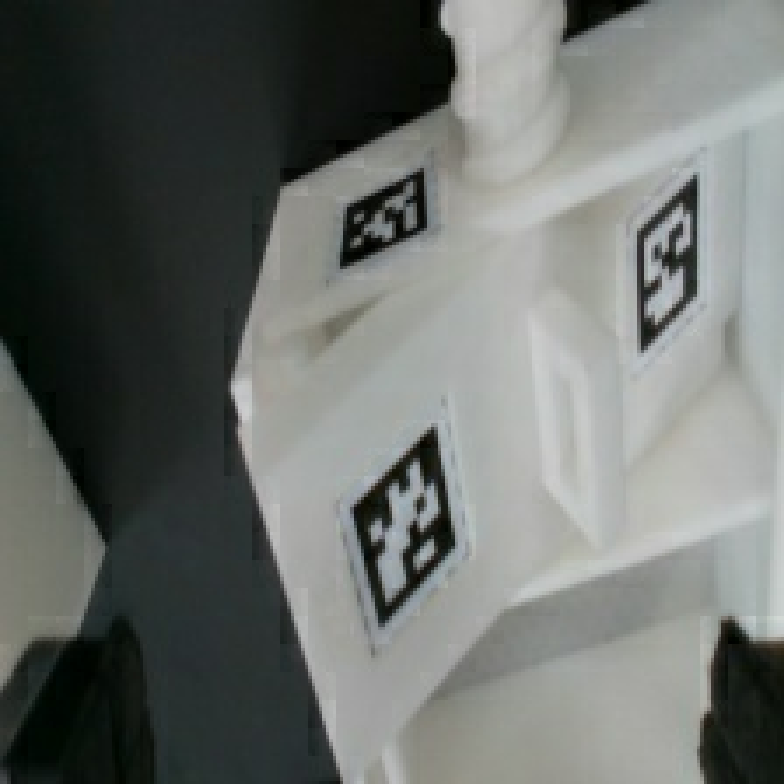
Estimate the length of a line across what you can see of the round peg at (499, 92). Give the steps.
Real size ≈ 2.3 cm
Opposite edges: (452, 95), (564, 90)
Size in pixels = √((564 - 452)² + (95 - 90)²) = 112 px
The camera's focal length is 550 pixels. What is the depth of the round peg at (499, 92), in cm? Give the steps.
Depth = focal length · real size / size in pixels = 550 · 2.3 / 112 = 11.3 cm
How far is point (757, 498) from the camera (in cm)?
13.5
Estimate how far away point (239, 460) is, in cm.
18.5
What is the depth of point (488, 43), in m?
0.108
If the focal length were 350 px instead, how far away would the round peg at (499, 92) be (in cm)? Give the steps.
Depth = focal length · real size / size in pixels = 350 · 2.3 / 112 = 7.2 cm
